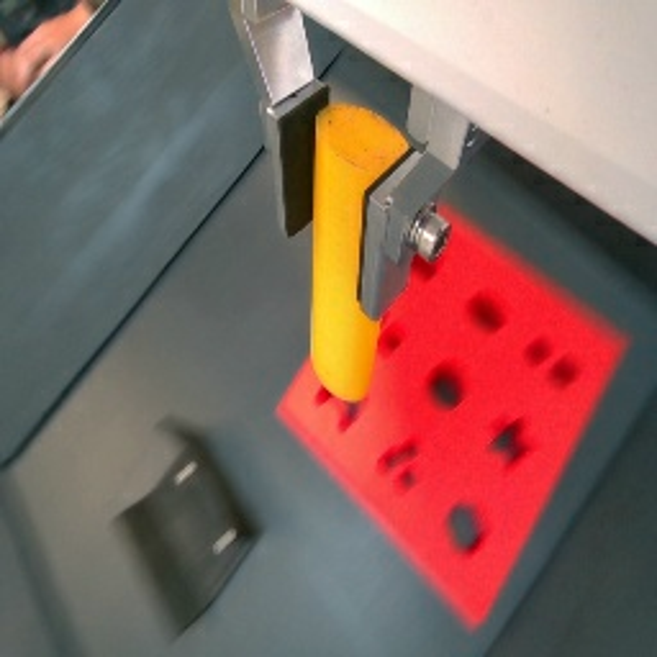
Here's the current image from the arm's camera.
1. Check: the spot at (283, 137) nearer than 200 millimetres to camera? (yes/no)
Yes.
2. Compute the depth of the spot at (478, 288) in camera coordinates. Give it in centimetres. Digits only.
39.7
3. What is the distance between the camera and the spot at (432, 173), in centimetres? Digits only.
10.5
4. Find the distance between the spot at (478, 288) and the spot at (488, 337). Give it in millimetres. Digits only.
39
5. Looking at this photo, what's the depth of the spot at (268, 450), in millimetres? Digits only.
454
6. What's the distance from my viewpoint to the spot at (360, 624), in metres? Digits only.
0.391
